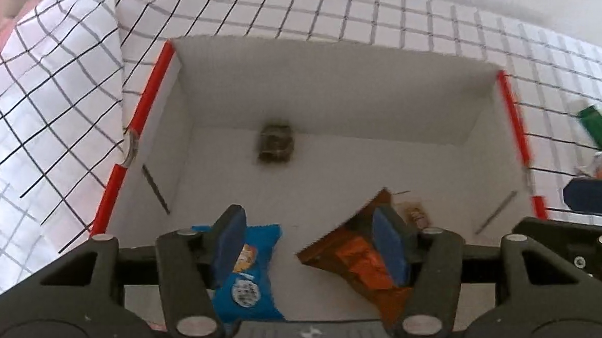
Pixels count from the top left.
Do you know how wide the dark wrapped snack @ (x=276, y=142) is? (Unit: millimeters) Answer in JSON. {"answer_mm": 32}
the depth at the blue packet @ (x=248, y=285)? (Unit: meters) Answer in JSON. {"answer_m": 0.237}
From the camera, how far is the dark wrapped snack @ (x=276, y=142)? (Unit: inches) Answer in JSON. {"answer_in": 13.0}
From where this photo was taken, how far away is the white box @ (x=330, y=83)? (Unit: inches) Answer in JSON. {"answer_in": 12.5}
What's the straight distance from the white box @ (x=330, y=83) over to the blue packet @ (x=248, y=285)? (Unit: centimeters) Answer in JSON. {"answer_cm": 17.2}
